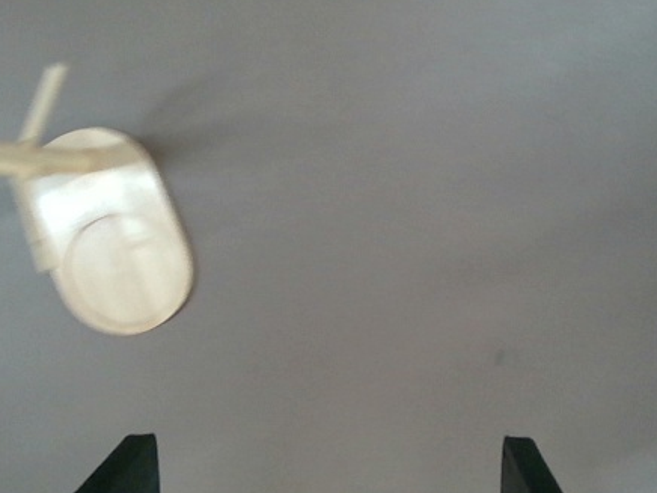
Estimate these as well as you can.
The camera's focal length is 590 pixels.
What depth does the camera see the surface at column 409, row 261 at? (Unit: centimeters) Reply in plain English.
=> Seen from the camera, the surface at column 409, row 261 lies at a depth of 64.4 cm.
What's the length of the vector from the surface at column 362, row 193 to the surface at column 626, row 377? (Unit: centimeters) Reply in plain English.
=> distance from the surface at column 362, row 193 to the surface at column 626, row 377 is roughly 38.2 cm
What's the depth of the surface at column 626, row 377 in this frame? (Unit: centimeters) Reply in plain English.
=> The surface at column 626, row 377 has a depth from the camera of 66.7 cm.
